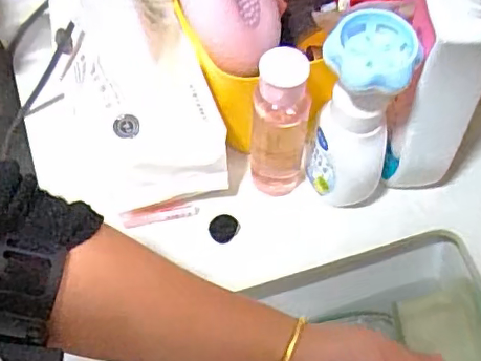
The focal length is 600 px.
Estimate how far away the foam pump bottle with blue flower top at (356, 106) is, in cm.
51.4
